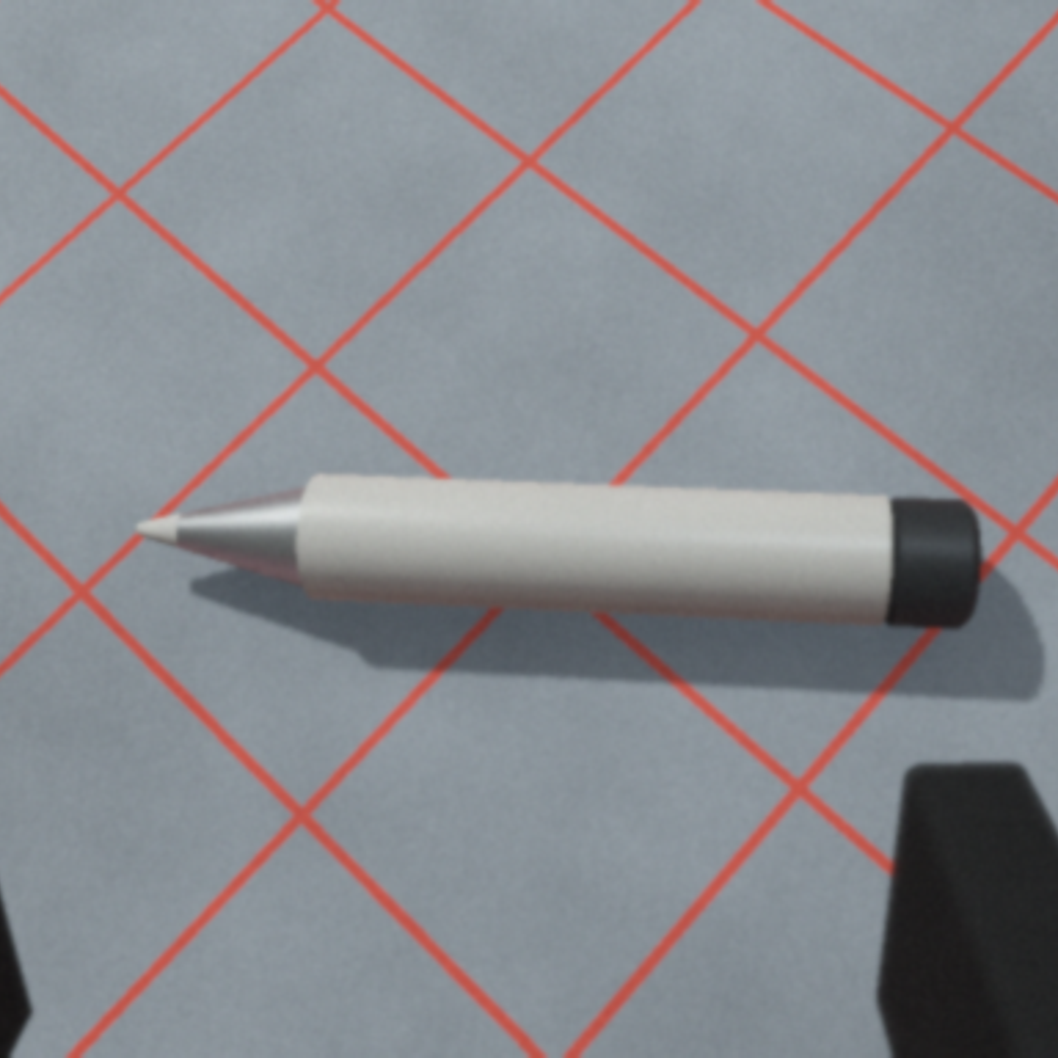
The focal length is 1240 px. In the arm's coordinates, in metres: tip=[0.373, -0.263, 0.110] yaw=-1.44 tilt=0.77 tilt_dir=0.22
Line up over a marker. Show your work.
Marker: pixel (604, 549)
Going straight down, the gripper lands at: (533, 909)
Offset right in the image ~ 0.010 m
Offset up in the image ~ 0.036 m
Image right, in the arm's axes = (cos(yaw), sin(yaw)) = (cos(-1.44), sin(-1.44)) = (0.130, -0.991)
Image up, in the arm's axes = (-sin(yaw), cos(yaw)) = (0.991, 0.130)
Move = offset right * image right + offset up * image up = 0.010 * (0.130, -0.991) + 0.036 * (0.991, 0.130) = (0.037, -0.005) m
New position = tip + move = (0.373, -0.263) + (0.037, -0.005) = (0.410, -0.268) m
Length of the move = sqrt(0.037**2 + (-0.005)**2) = 0.037 m
Already lined up (within 0.02 m)? 0.037 >= 0.02, so no
